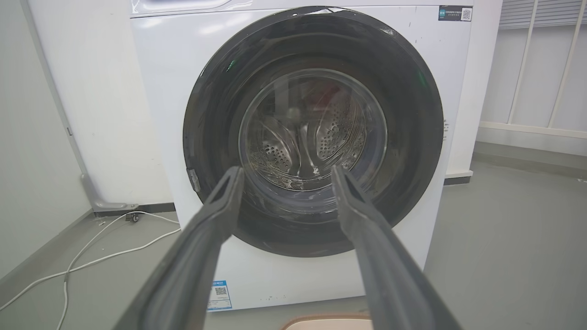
- Check whether the distance from the camera to the door at (412, 138) is below 250 millimeters. (Use "can't see it" if it's out of view.)
- nope
- At what distance from the camera does the point at (153, 207) appear?
- 1144 millimeters
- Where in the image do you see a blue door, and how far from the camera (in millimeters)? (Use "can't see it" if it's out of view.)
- can't see it
